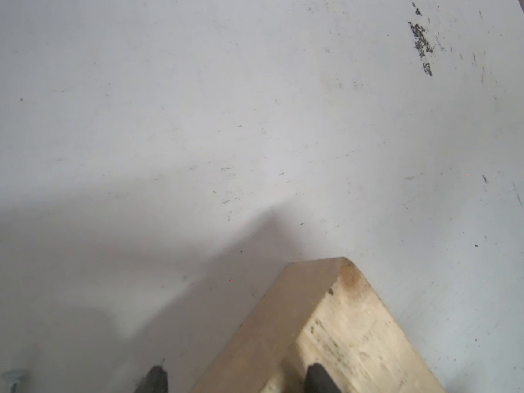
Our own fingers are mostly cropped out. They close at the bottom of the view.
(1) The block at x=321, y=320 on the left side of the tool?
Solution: No
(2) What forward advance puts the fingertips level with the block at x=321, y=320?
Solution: 0.015 m
